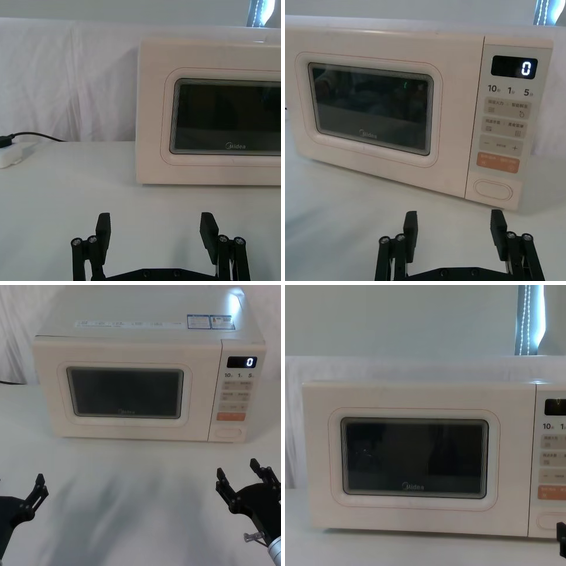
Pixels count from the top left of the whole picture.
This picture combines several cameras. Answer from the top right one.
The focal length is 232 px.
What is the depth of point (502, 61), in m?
0.278
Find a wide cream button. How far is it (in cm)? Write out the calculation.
Position in the image: (493, 189)
Opposite edges: (474, 185), (512, 193)
Size in the image = √((512 − 474)² + (193 − 185)²) = 39 px
True size ≈ 5.6 cm
Depth = focal length × true size / size in the image = 232 × 5.6 / 39 = 33.3 cm
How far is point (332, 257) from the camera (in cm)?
26.5
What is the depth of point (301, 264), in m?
0.255
